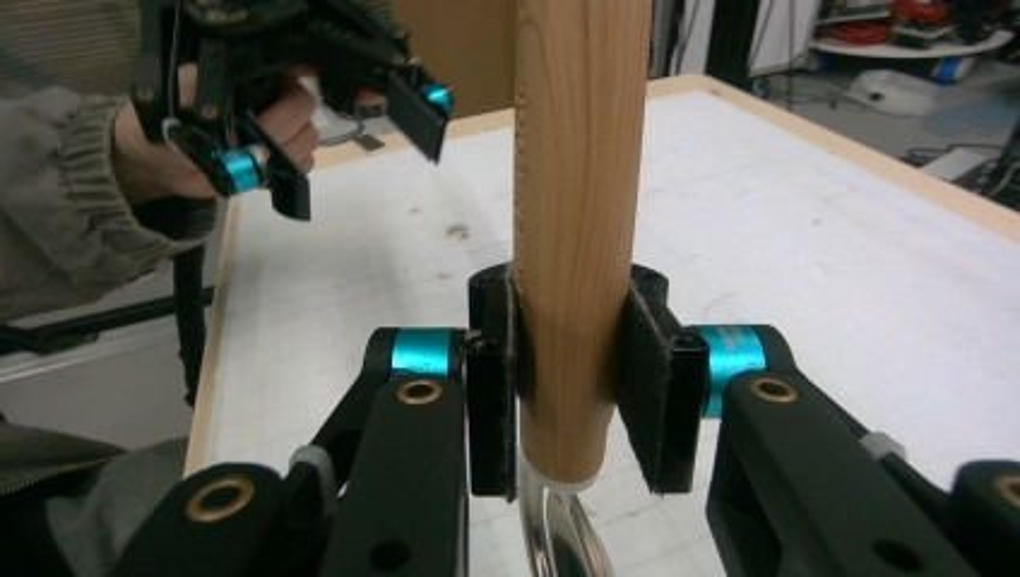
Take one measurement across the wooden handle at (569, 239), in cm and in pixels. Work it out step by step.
Real span ≈ 1.9 cm
Edge pixels: (515, 238), (630, 242)
Apparent span = sqrt((630 - 515)^2 + (242 - 238)^2) = 115 px
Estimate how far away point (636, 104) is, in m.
0.078
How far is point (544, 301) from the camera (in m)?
0.085
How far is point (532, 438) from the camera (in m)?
0.095
